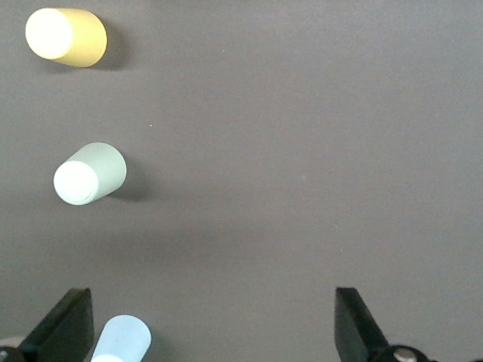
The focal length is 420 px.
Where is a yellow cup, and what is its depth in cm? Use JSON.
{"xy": [64, 35], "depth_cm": 47.0}
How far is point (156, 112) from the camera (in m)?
0.567
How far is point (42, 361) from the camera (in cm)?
11.7
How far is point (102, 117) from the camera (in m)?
0.573
